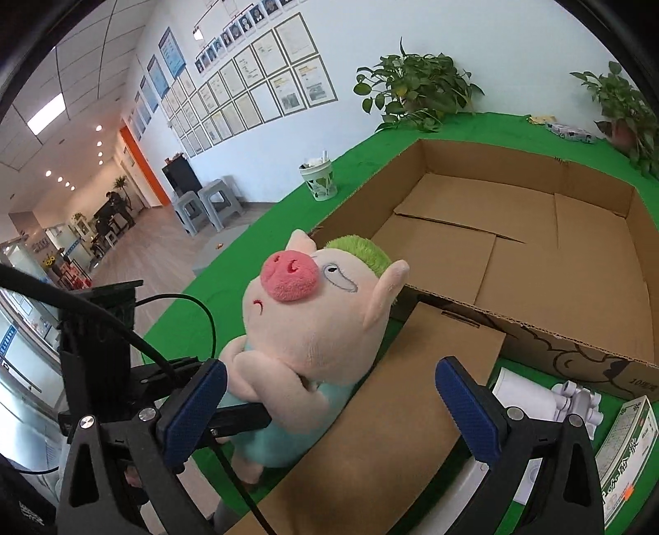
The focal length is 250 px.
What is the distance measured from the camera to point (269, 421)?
151 mm

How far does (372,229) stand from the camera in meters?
0.396

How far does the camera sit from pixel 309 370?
0.158m

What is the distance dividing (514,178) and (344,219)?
36.8 centimetres

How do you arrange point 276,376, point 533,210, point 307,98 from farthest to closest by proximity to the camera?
point 307,98 → point 533,210 → point 276,376

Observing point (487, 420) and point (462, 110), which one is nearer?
point (487, 420)

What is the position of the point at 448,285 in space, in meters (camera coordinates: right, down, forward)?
(0.144, -0.001, 0.289)

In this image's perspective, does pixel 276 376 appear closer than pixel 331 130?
Yes

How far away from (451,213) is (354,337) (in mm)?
316

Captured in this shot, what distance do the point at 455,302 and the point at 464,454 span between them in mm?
136

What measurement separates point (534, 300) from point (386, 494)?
25.8cm

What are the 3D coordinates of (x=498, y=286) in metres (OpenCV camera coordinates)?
(0.204, 0.000, 0.261)

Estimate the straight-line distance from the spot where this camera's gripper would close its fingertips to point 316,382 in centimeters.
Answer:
4.7

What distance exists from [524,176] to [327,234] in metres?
0.414

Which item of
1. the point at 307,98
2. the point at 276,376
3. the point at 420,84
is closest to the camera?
the point at 276,376

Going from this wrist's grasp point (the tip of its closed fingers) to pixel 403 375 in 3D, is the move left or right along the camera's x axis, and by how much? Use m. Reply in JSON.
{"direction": "right", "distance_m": 0.056}

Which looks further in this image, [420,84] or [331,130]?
[331,130]

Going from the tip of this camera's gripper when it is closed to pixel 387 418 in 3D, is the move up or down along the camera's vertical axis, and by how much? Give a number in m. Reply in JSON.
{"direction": "down", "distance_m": 0.060}

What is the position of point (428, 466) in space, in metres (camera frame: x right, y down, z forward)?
(0.067, 0.122, 0.132)

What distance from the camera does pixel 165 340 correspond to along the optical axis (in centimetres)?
41.3

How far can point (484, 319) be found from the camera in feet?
0.618

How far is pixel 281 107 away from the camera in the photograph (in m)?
1.796

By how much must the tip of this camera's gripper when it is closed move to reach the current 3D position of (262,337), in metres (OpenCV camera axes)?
(-0.047, -0.002, 0.035)

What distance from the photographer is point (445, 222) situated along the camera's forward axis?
0.364m

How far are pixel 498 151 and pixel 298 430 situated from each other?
0.551m

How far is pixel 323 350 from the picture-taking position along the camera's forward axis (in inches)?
6.21

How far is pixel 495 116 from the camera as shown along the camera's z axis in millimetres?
779
